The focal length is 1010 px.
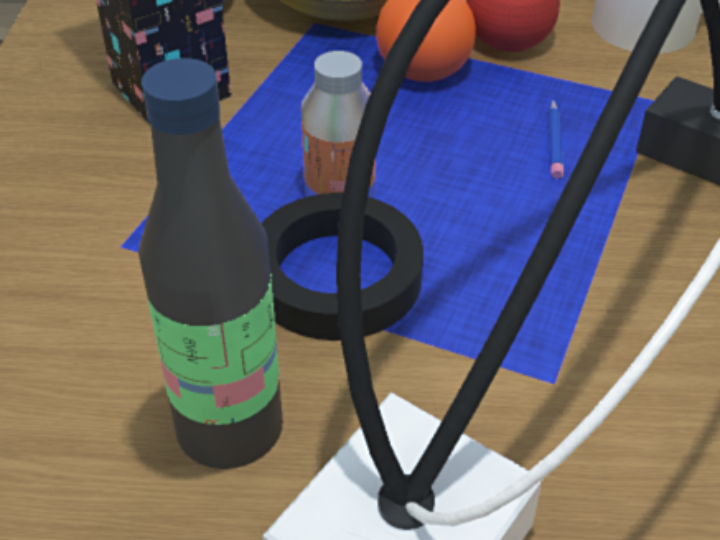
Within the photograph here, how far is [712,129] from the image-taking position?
69.6 centimetres

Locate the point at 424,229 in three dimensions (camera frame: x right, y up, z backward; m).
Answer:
(0.043, 0.027, -0.684)

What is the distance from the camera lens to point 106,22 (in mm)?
754

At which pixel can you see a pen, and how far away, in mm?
[556,142], 738 mm

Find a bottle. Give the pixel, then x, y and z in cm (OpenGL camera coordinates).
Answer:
[208,279], at (-6.7, -0.4, -45.0)

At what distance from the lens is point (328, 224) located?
67.2 centimetres

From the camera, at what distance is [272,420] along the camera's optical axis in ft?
1.790

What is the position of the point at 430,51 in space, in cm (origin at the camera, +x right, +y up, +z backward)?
(5.4, 16.5, -76.2)

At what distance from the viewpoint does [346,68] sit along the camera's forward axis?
0.634 meters

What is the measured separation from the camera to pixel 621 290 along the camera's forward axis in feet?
2.114

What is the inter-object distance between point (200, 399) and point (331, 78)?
22.8 centimetres

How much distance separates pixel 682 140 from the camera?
2.333 ft

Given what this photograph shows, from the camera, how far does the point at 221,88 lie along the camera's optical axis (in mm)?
782
